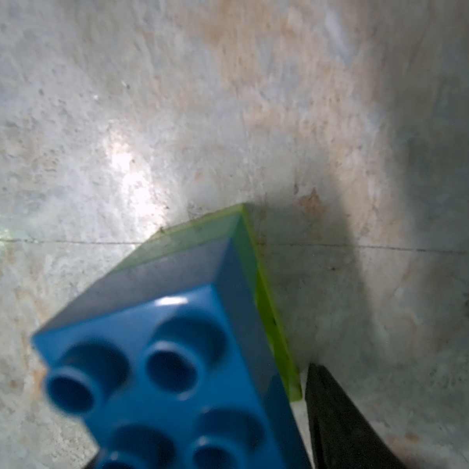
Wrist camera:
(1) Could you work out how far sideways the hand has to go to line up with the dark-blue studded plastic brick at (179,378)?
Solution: 0.010 m left
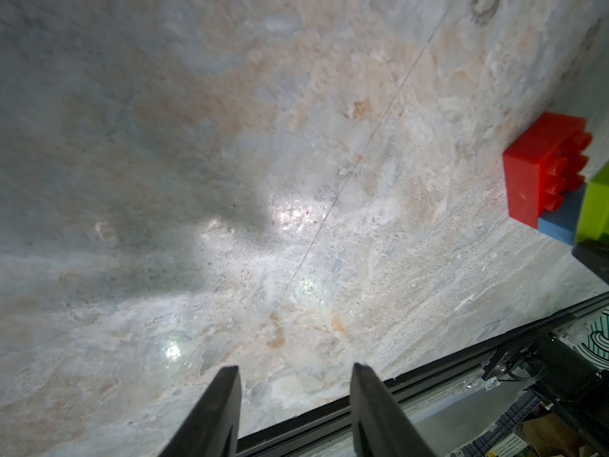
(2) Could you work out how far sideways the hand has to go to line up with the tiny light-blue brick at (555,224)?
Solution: 0.156 m right
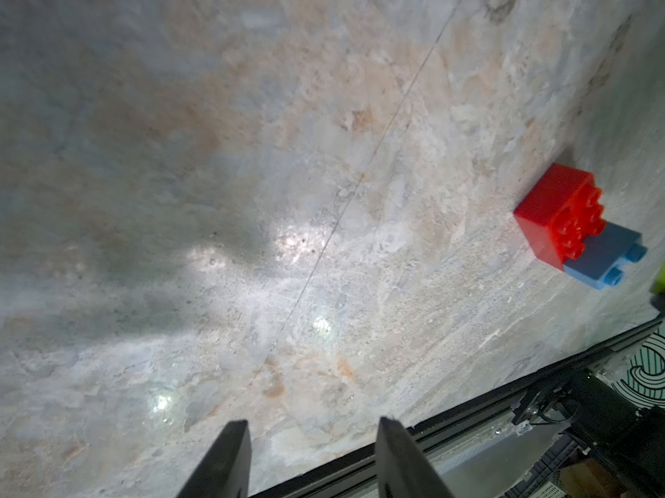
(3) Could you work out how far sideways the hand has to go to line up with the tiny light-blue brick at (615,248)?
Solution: 0.169 m right
